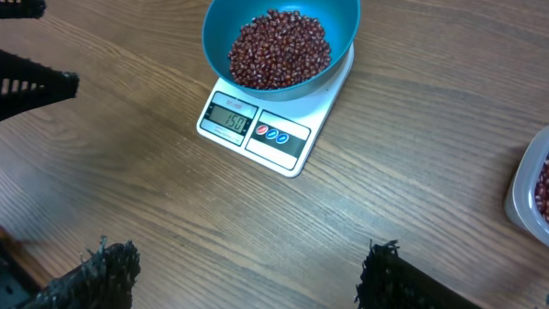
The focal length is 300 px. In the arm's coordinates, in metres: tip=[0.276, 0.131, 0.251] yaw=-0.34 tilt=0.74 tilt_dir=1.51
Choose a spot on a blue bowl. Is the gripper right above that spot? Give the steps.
Blue bowl: pixel (330, 5)
Going straight down, the gripper lands at: (309, 243)
Gap right in the picture ≈ 0.039 m
Gap up in the picture ≈ 0.266 m
Picture right, in the arm's axes = (cos(yaw), sin(yaw)) = (cos(-0.34), sin(-0.34)) = (0.943, -0.333)
Picture up, in the arm's axes = (-sin(yaw), cos(yaw)) = (0.333, 0.943)
Move = gap right × picture right + gap up × picture up = 0.039 × (0.943, -0.333) + 0.266 × (0.333, 0.943) = (0.125, 0.238) m
Target = tip + move = (0.276, 0.131) + (0.125, 0.238) = (0.401, 0.369) m
Distance to move = √(0.125² + 0.238²) = 0.269 m
Lined up (within 0.02 m)? 0.269 ≥ 0.02, so no
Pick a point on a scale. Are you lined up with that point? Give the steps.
Scale: pixel (269, 129)
Going straight down, the gripper lands at: (309, 243)
Gap right in the picture ≈ -0.042 m
Gap up in the picture ≈ 0.135 m
Picture right, in the arm's axes = (cos(yaw), sin(yaw)) = (cos(-0.34), sin(-0.34)) = (0.943, -0.333)
Picture up, in the arm's axes = (-sin(yaw), cos(yaw)) = (0.333, 0.943)
Move = gap right × picture right + gap up × picture up = -0.042 × (0.943, -0.333) + 0.135 × (0.333, 0.943) = (0.005, 0.141) m
Target = tip + move = (0.276, 0.131) + (0.005, 0.141) = (0.281, 0.272) m
Distance to move = √(0.005² + 0.141²) = 0.141 m
Lined up (within 0.02 m)? 0.141 ≥ 0.02, so no
